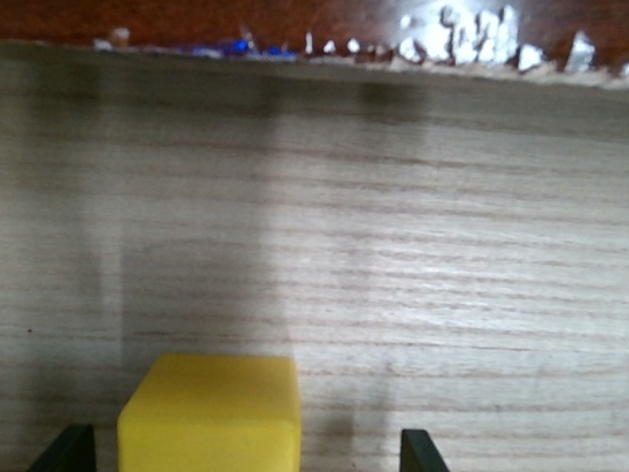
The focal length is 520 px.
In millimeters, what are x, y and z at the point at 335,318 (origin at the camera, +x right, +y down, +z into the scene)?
(7, 29, 183)

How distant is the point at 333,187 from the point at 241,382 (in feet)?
0.231

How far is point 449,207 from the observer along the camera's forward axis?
7.10 inches

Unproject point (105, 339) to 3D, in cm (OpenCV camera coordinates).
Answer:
(-7.3, 3.6, 17.8)

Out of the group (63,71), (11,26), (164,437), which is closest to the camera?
(11,26)

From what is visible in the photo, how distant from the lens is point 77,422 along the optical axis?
180 millimetres

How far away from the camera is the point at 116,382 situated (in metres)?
0.180

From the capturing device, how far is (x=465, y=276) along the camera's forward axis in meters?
0.184

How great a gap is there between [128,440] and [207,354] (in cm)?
5.1

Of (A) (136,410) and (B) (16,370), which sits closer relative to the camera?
(A) (136,410)

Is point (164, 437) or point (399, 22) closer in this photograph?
point (399, 22)

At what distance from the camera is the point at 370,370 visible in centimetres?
18.6

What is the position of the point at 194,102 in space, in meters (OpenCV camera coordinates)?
(-0.039, -0.043, 0.169)

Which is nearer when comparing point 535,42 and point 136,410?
point 535,42

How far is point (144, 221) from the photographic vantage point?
0.173 meters

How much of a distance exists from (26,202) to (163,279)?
5.2 cm

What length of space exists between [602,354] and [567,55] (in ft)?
0.458

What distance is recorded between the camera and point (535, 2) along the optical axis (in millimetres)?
89

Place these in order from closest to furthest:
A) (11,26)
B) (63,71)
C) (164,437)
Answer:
(11,26) → (164,437) → (63,71)

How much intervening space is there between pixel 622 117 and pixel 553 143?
0.025 meters

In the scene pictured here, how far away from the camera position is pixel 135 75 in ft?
0.545

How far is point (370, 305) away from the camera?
0.183m

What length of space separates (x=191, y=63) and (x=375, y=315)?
0.383 ft
